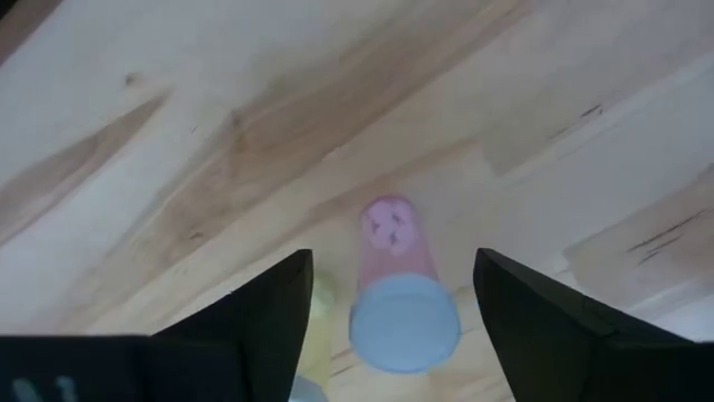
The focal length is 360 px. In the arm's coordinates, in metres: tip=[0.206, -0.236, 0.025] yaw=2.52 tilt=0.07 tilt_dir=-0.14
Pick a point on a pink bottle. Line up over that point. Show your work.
Pink bottle: at (405, 328)
Where the gripper would land: (394, 264)
Error right in the picture ≈ 0.002 m
Error up in the picture ≈ 0.001 m
Picture right, in the arm's axes = (cos(yaw), sin(yaw)) = (cos(2.52), sin(2.52)) = (-0.813, 0.582)
Picture up, in the arm's axes = (-sin(yaw), cos(yaw)) = (-0.582, -0.813)
Move = error right × picture right + error up × picture up = 0.002 × (-0.813, 0.582) + 0.001 × (-0.582, -0.813) = (-0.002, 0.000) m
New position = tip + move = (0.206, -0.236) + (-0.002, 0.000) = (0.204, -0.236) m
Length of the move = √((-0.002)² + 0.000²) = 0.002 m
Lined up before moving (within 0.02 m)? 0.002 < 0.02, so yes
